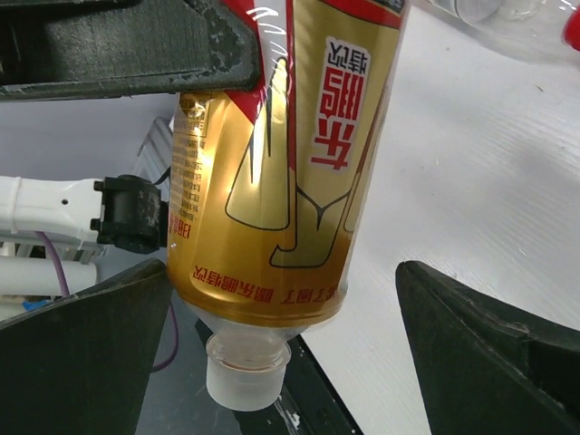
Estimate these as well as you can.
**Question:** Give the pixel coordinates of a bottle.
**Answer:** [280, 172]

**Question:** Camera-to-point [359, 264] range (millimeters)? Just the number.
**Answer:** 372

